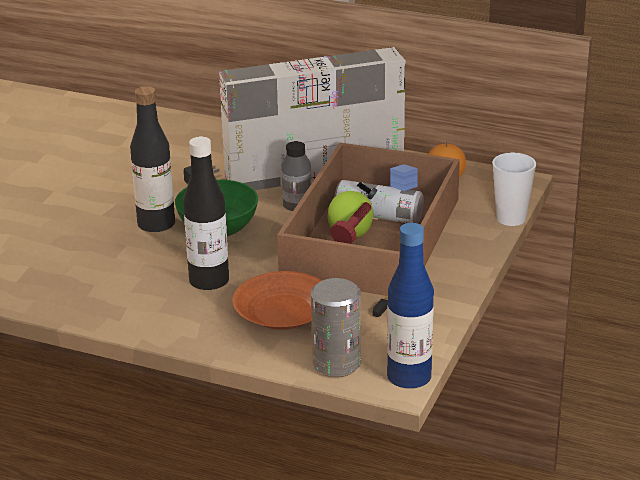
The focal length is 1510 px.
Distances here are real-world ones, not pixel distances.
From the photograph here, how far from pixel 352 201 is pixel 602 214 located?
1717 millimetres

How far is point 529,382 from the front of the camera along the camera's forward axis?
293.1 cm

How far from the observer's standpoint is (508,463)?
304.6 cm

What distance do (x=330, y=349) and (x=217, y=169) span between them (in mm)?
588

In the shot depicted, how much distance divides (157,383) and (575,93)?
1202mm

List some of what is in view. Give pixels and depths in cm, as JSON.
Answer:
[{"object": "plate", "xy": [276, 299], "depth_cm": 219.3}, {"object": "bottle", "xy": [151, 167], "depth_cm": 230.6}]

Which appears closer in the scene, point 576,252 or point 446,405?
point 446,405

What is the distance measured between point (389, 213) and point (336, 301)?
15.82 inches

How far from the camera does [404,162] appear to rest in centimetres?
242.3

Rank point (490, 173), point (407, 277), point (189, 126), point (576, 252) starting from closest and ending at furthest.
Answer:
point (407, 277) → point (490, 173) → point (189, 126) → point (576, 252)

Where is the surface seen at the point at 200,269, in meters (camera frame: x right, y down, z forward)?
(-0.175, 0.043, 2.207)

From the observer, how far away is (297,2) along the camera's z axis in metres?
2.705

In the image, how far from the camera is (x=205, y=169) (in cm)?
213.6

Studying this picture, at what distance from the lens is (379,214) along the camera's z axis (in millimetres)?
2356

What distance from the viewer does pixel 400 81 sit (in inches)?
96.27

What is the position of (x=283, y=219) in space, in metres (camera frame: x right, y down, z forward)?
(-0.058, -0.032, 2.393)

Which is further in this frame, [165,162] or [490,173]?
[490,173]

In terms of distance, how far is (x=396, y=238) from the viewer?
2.332 m
